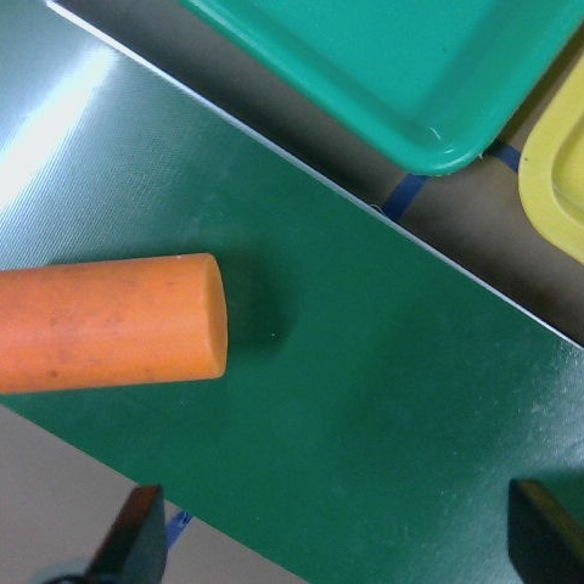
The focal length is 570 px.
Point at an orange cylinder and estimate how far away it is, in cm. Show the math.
Location: (124, 321)
Endpoints: (92, 263), (102, 386)
Span in pixels = √((102 − 92)² + (386 − 263)²) = 123 px
Actual span ≈ 4.2 cm
Distance from the camera = focal length × actual span ÷ span in pixels = 570 × 4.2 ÷ 123 = 19.5 cm
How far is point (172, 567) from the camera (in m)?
0.330
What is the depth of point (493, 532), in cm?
24.0
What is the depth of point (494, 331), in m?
0.221
